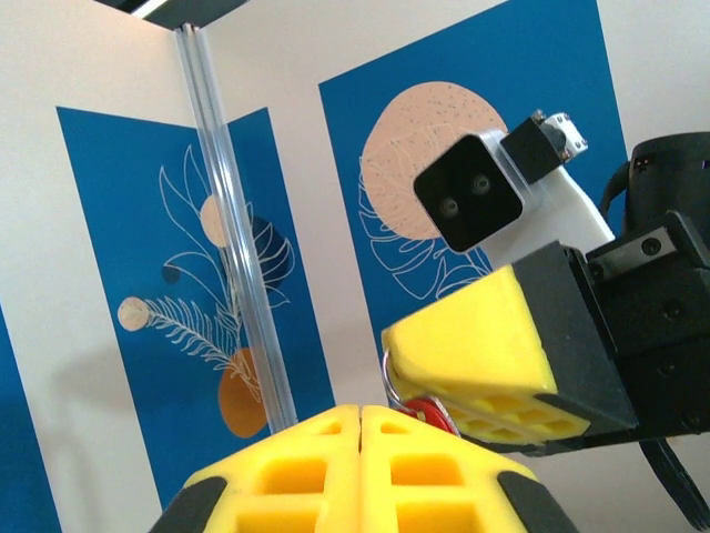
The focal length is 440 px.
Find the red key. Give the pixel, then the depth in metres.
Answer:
[428,411], 0.112 metres

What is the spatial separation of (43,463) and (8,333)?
0.526ft

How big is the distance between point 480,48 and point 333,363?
22.51 inches

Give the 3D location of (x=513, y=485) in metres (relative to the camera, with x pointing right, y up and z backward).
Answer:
(0.022, -0.031, -0.060)

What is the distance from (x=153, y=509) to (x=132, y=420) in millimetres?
131

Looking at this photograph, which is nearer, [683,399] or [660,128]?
[683,399]

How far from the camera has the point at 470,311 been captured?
11.3 cm

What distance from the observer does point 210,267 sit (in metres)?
0.80

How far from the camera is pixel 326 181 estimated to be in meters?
0.76

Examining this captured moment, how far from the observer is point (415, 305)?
2.361ft

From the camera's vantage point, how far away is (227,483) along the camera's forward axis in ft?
0.20

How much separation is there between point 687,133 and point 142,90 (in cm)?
78.0

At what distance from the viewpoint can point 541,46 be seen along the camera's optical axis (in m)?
0.58

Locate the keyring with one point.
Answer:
(389,378)

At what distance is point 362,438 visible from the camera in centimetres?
7.5

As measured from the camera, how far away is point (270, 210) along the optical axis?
826 millimetres

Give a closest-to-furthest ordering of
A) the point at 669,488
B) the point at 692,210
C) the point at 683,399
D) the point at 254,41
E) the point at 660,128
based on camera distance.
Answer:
the point at 683,399
the point at 669,488
the point at 692,210
the point at 660,128
the point at 254,41

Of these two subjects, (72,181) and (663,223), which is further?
(72,181)

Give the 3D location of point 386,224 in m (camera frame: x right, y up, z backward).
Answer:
(0.051, 0.067, -0.723)
